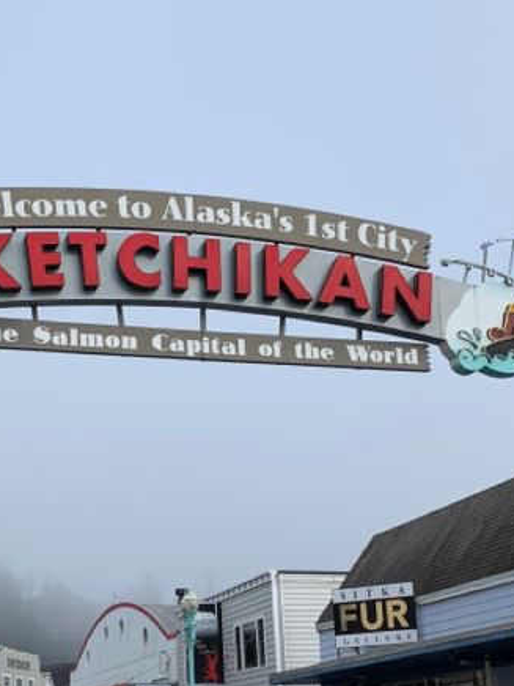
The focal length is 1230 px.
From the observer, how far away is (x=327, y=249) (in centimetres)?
1470

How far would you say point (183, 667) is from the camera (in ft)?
119

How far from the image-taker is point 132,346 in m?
13.5

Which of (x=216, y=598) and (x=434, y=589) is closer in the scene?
(x=434, y=589)

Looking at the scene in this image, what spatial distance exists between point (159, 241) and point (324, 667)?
12241 millimetres

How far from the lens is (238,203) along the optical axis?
14.4 m

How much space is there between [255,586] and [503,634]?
15172 mm

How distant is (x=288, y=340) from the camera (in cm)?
1419

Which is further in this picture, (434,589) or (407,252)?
(434,589)

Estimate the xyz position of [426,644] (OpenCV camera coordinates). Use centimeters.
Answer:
(278, 493, 2017)

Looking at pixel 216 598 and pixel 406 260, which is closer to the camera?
pixel 406 260

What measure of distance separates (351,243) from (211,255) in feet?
5.96

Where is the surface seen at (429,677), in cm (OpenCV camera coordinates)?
(315, 609, 2238)

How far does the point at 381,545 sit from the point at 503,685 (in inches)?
329

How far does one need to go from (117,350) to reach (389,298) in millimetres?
3487

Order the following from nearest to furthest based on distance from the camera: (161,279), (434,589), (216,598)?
(161,279) < (434,589) < (216,598)

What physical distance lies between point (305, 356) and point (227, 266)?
1361mm

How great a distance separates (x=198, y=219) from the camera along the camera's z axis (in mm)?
14122

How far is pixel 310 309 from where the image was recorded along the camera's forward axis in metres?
14.5

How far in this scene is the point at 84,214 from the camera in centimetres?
1369

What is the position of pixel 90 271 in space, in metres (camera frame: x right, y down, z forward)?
(-1.85, -0.79, 13.66)

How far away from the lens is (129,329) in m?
13.6

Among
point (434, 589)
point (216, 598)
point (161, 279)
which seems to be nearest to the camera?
point (161, 279)
